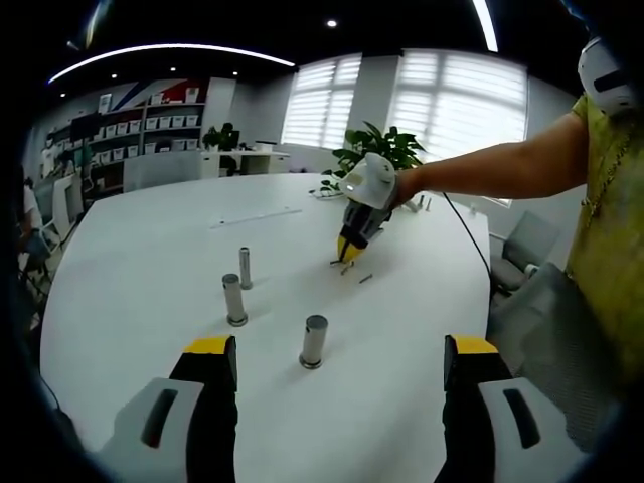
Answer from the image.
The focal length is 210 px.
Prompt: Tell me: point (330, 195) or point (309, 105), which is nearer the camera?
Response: Point (330, 195)

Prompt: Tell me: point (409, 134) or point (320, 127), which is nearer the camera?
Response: Point (409, 134)

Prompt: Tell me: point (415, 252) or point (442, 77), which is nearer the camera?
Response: Point (415, 252)

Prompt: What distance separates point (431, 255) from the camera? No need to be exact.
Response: Roughly 521 millimetres

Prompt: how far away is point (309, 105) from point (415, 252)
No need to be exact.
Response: Roughly 3835 millimetres

